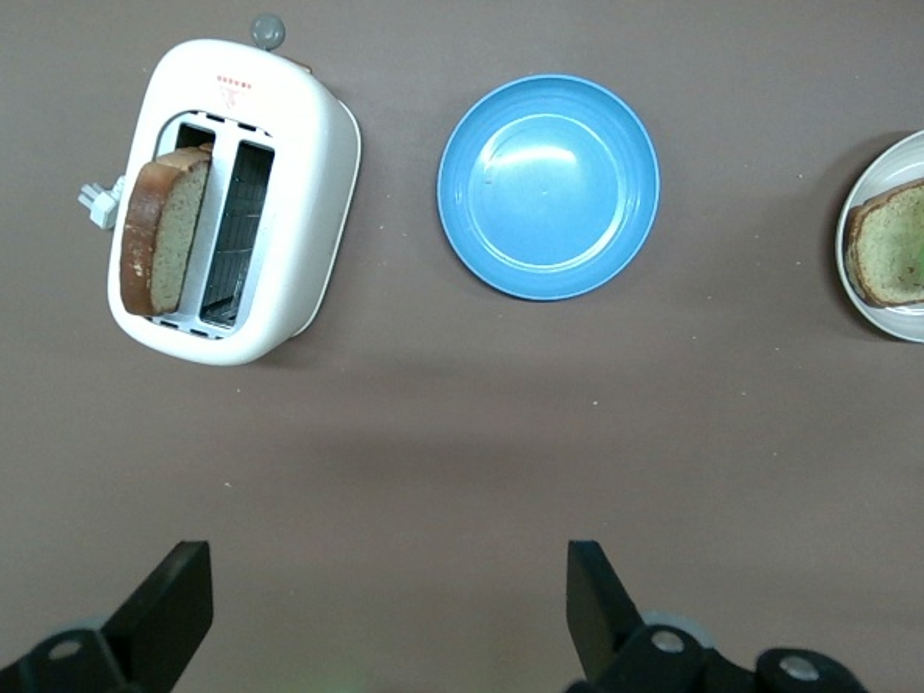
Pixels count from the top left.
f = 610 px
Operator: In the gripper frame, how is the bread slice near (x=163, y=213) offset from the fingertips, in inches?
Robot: left by 5.8 inches, then up by 4.4 inches, then forward by 7.9 inches
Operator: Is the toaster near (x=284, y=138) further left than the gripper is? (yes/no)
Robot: yes
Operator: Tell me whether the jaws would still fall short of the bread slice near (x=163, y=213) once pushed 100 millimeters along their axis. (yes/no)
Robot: yes
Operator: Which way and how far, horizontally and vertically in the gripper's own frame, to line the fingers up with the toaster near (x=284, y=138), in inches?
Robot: left by 3.4 inches, then up by 6.5 inches
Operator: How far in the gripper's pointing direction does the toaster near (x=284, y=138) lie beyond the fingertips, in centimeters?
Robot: 25.5 centimeters
